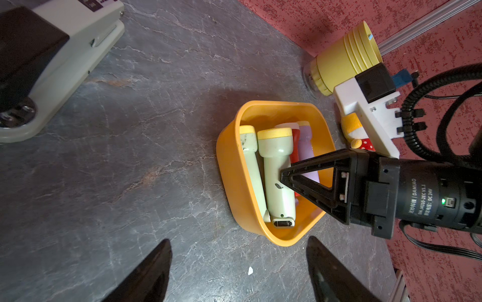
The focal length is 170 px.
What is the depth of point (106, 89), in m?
0.172
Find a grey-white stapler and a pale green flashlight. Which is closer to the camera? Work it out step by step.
Grey-white stapler: at (60, 58), depth ≈ 12.3 cm
Pale green flashlight: at (276, 167), depth ≈ 22.6 cm
Comparison: 12.3 < 22.6
Closer to the camera: grey-white stapler
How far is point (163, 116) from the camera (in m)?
0.202
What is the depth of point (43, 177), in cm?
13.1
